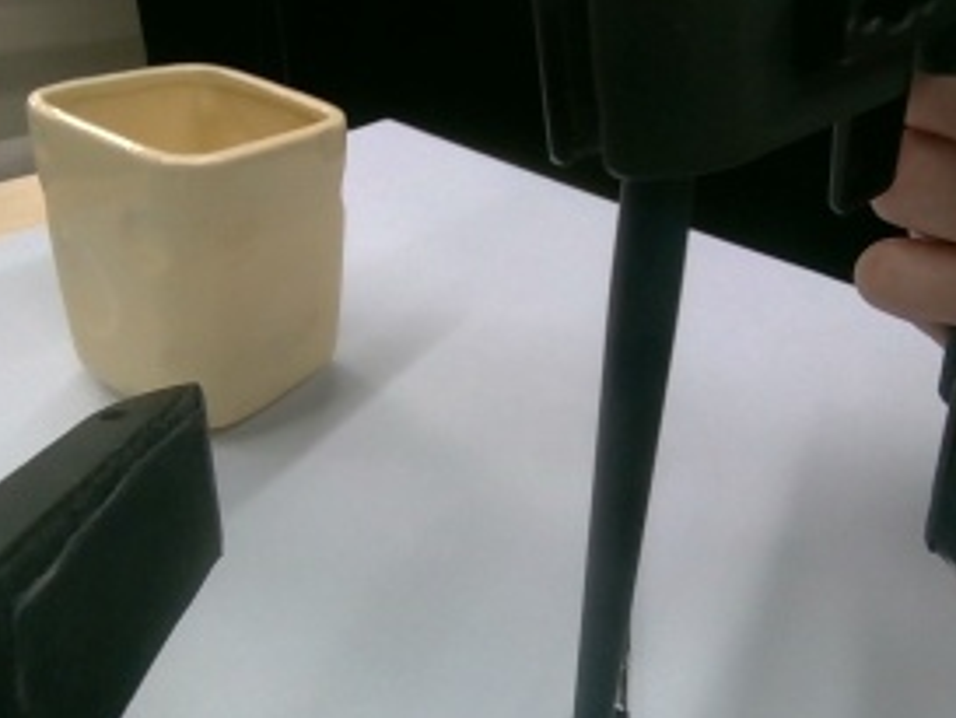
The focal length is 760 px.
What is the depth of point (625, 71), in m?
0.066
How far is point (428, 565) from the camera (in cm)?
25.2
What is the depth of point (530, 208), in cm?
51.1
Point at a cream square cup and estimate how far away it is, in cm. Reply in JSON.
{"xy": [190, 236], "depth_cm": 23.3}
